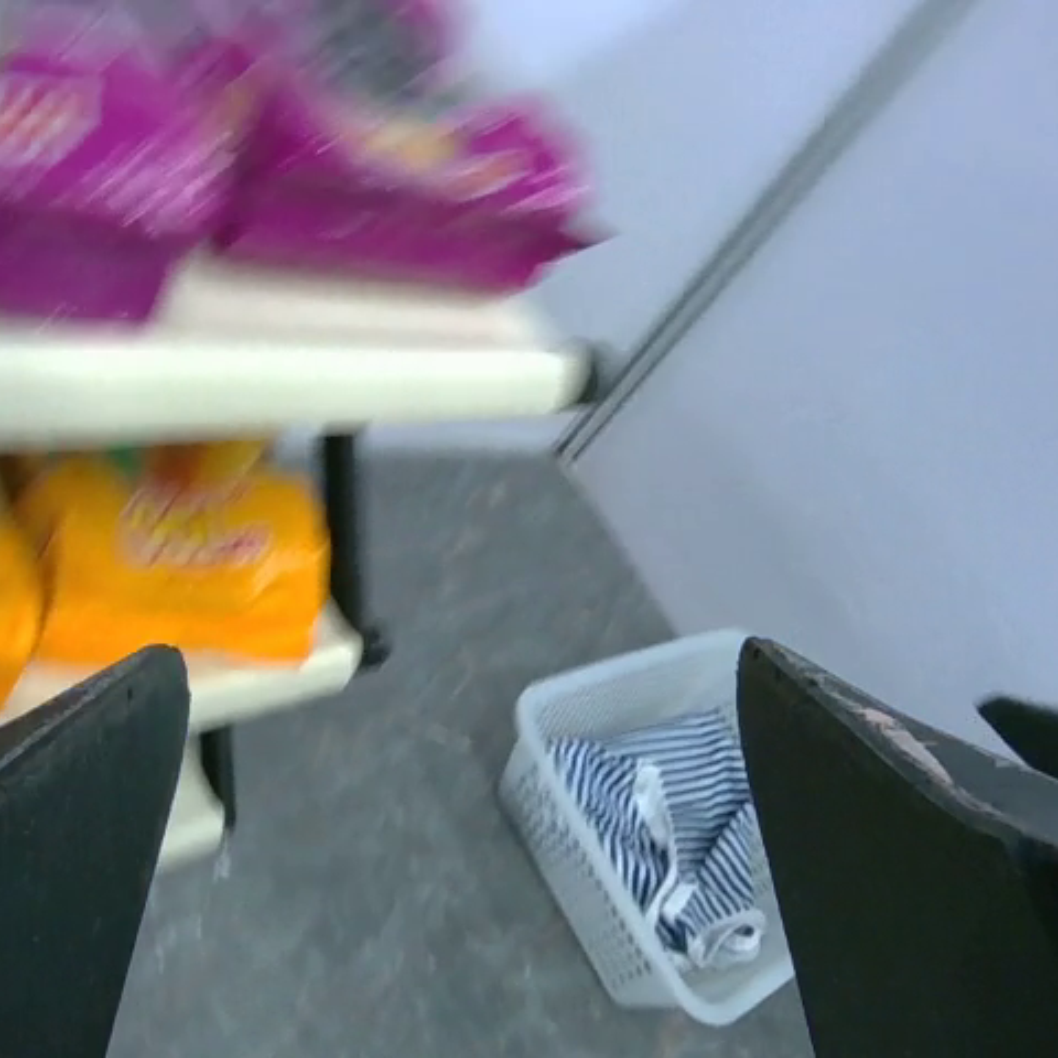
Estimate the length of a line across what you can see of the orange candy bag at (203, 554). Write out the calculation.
True span ≈ 12.7 cm
Endpoints: (43, 564), (327, 548)
Span in the image = √((327 - 43)² + (564 - 548)²) = 284 px
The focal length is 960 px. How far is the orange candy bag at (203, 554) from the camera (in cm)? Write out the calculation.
Distance from the camera = focal length · true span / span in the image = 960 · 12.7 / 284 = 42.9 cm
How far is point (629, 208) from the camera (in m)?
0.91
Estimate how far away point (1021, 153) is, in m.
0.80
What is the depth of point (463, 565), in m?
0.95
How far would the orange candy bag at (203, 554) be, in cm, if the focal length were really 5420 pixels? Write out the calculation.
Distance from the camera = focal length · true span / span in the image = 5420 · 12.7 / 284 = 242.4 cm
